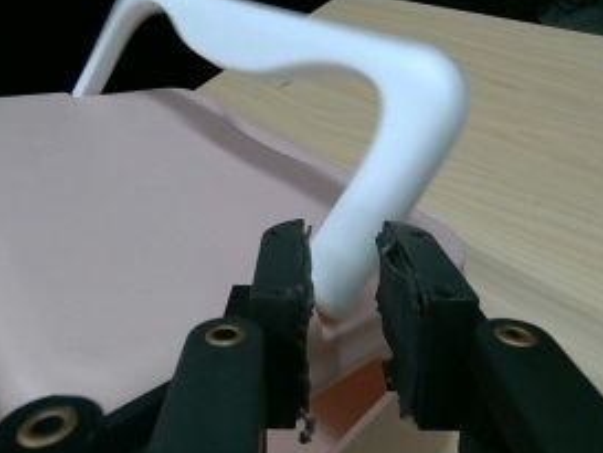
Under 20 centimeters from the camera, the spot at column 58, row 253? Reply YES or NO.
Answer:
YES.
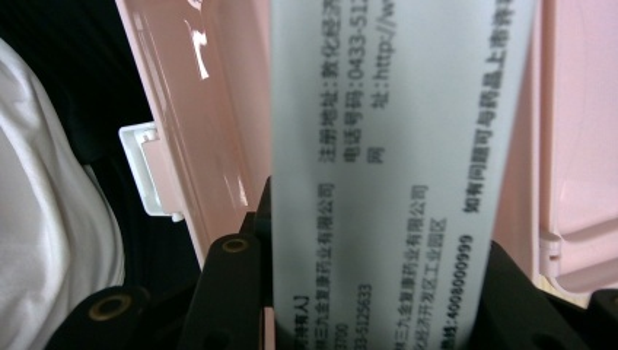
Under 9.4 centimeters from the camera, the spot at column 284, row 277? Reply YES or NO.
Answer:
YES.
